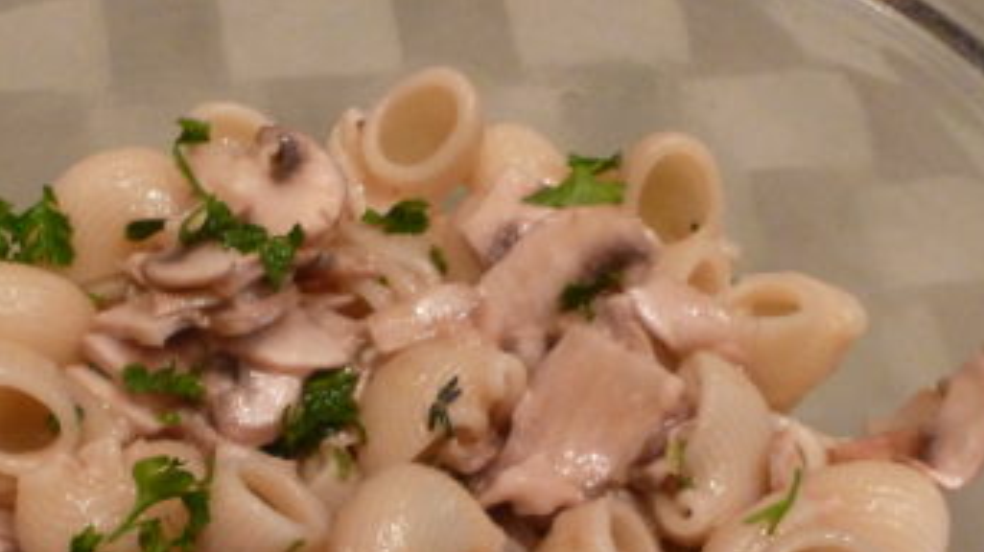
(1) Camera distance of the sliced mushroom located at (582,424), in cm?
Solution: Its depth is about 33.9 centimeters.
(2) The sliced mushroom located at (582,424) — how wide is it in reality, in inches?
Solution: 0.8 inches, roughly.
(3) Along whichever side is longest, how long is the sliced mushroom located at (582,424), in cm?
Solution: Roughly 3.1 centimeters at its longest.
